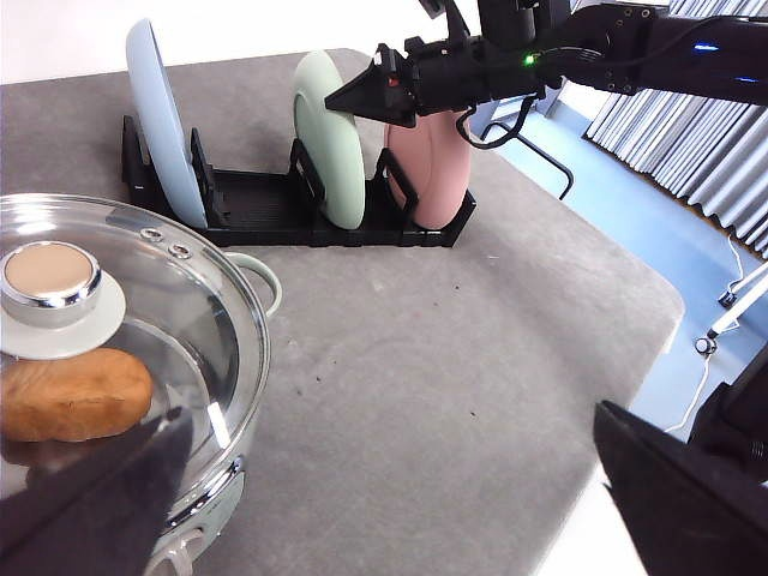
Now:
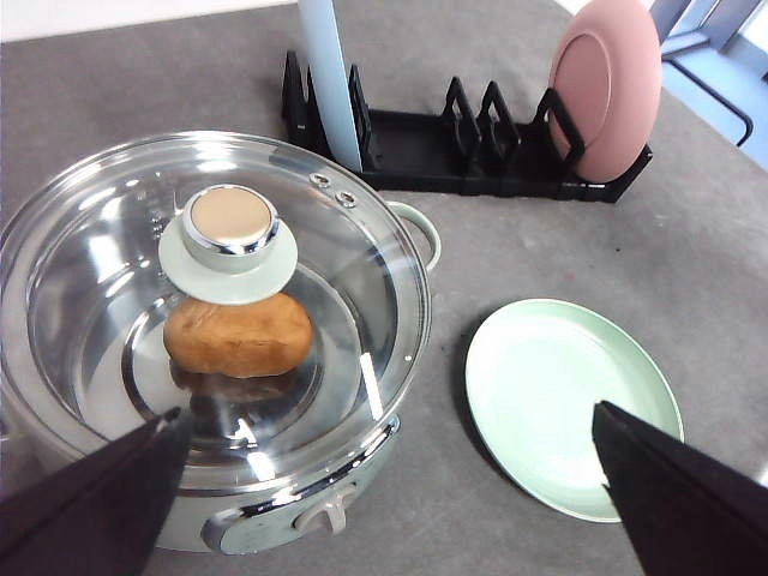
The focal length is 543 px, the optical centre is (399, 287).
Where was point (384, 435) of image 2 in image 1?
[228, 473]
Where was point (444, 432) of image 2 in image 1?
[303, 473]
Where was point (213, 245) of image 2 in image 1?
[30, 300]
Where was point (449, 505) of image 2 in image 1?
[310, 544]
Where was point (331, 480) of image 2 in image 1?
[173, 524]
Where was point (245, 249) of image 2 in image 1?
[65, 300]
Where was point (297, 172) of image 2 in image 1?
[126, 228]
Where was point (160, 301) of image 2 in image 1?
out of view
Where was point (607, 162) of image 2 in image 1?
[438, 211]
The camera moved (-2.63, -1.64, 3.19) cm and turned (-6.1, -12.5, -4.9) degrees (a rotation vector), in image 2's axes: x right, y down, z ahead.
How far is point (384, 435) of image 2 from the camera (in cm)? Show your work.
Same point in image 1: (228, 473)
Lens distortion: small
Without the rotation = (228, 473) rotated by (6.1, 12.5, 4.9) degrees = (343, 394)
Disparity in x = 343 - 384 = -41 px
Pixels from centre = 343 - 399 = -56 px
Depth = (focal length · move right - pixels from centre · move ahead) / disparity = (543 · (-2.63) - (-56) · 3.19) / (-41) = (-1428.09 - (-178.64)) / (-41) = -1249.45 / (-41) = 30.5 cm
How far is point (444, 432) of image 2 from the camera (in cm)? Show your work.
Same point in image 1: (303, 473)
Lens distortion: small
Without the rotation = (303, 473) rotated by (6.1, 12.5, 4.9) degrees = (411, 404)
Disparity in x = 411 - 444 = -33 px
Pixels from centre = 411 - 399 = 12 px
Depth = (focal length · move right - pixels from centre · move ahead) / disparity = (543 · (-2.63) - 12 · 3.19) / (-33) = (-1428.09 - 38.28) / (-33) = -1466.37 / (-33) = 44.4 cm
